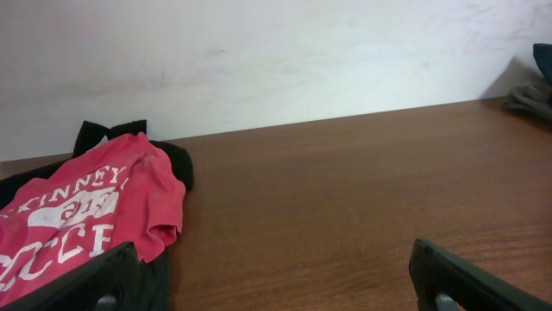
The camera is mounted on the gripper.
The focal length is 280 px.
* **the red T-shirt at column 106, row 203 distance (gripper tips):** 13.3 inches
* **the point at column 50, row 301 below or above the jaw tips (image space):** below
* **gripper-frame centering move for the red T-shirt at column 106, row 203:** 8.5 inches left and 5.4 inches down
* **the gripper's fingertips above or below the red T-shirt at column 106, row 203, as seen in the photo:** below
